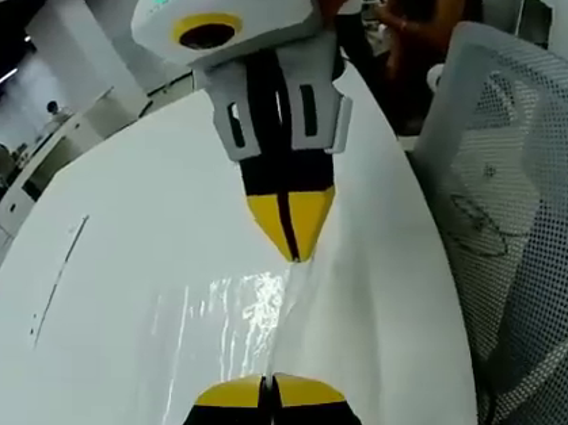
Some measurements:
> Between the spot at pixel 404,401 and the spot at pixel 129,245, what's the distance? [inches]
15.5 in.
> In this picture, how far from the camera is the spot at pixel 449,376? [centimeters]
15.1 cm.
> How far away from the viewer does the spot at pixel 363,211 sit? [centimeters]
27.7 cm.
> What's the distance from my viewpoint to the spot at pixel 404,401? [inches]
6.0 in.
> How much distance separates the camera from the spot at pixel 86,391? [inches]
8.9 in.
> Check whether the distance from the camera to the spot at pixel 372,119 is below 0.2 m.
No.
